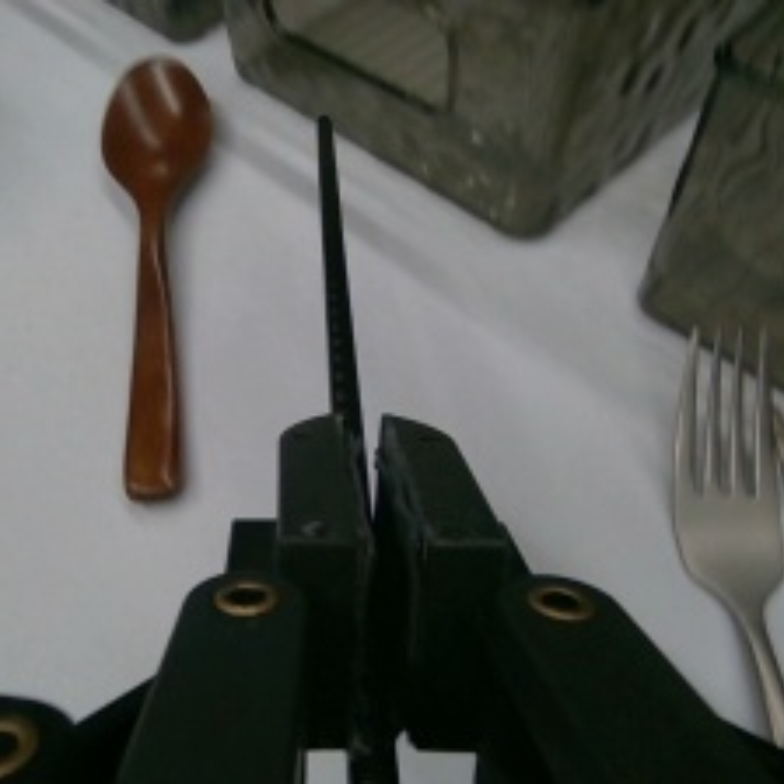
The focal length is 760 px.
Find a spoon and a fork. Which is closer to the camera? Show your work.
Spoon: pixel (155, 120), depth ≈ 26.8 cm
Fork: pixel (729, 526), depth ≈ 17.9 cm
Compare the depths: 17.9 < 26.8
Closer to the camera: fork
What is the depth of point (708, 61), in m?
0.240
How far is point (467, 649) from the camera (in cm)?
7.4
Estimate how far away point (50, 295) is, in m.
0.253
